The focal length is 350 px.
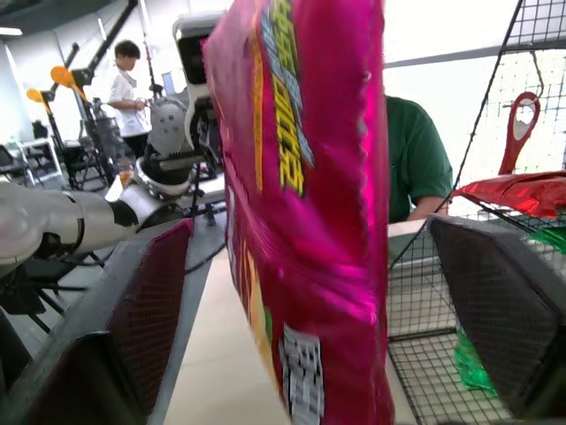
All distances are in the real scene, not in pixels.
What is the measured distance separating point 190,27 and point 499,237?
23.1 cm

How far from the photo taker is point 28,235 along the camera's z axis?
29.5 cm

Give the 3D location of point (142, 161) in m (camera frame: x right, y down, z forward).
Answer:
(-0.158, -0.059, 0.407)

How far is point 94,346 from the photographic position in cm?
5.7

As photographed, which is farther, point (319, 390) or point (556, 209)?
point (556, 209)

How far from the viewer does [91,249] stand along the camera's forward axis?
0.37 meters

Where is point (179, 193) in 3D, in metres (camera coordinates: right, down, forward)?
(-0.119, -0.022, 0.425)

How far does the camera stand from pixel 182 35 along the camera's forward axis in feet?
0.76

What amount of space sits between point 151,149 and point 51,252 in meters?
0.14

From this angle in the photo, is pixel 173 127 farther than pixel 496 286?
Yes

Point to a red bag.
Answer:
(522,191)

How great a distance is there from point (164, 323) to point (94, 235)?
0.33 m

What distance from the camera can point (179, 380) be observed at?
1.404 feet

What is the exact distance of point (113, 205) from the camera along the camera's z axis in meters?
0.40

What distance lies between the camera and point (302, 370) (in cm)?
10.5

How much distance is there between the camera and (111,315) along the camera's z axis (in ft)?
0.19

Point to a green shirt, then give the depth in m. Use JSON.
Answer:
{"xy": [416, 168], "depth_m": 0.957}

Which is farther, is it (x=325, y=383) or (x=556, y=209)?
(x=556, y=209)
